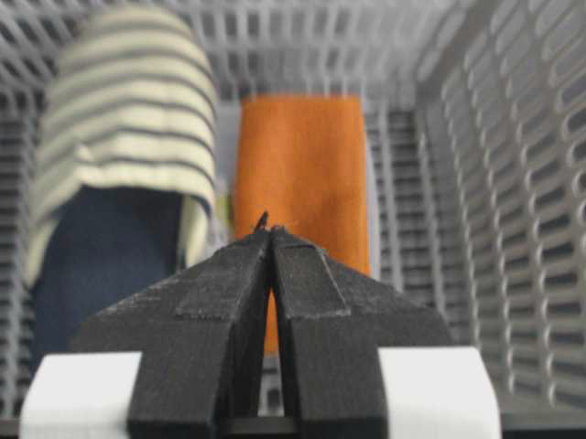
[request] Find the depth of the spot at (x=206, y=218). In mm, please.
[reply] about 341 mm
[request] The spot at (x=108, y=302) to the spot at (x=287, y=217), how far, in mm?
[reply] about 113 mm
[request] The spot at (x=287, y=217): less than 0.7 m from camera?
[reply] yes
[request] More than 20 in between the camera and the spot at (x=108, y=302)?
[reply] no
